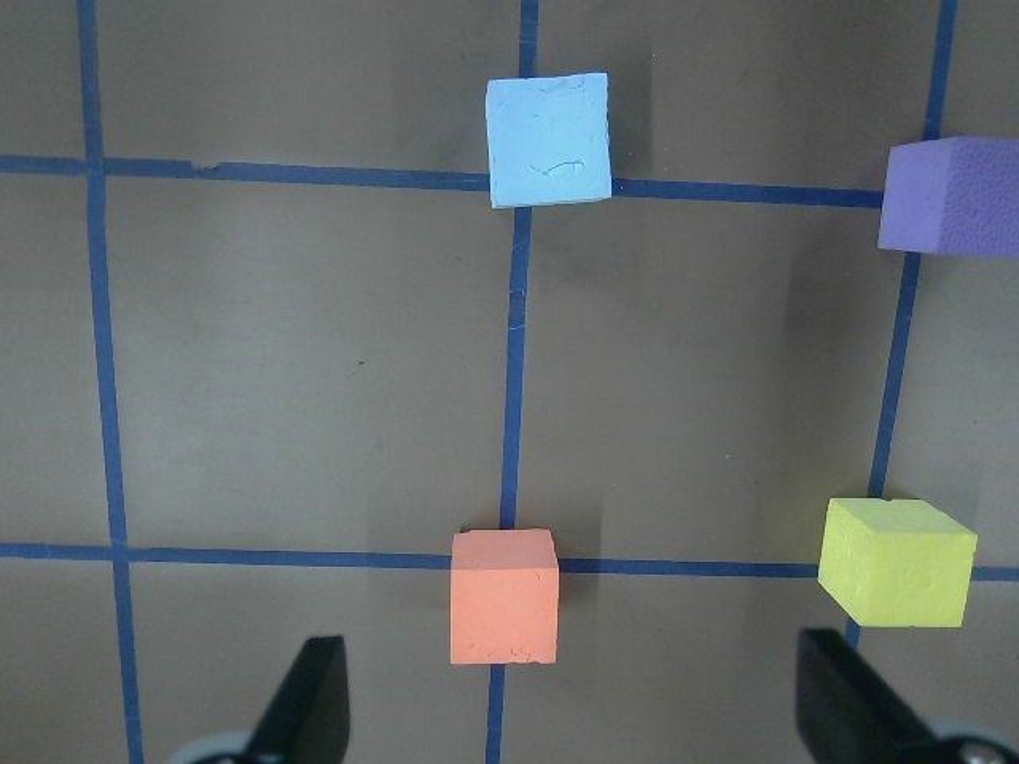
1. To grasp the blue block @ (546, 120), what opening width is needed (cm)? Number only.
5.9
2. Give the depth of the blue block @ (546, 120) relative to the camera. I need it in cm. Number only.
36.9
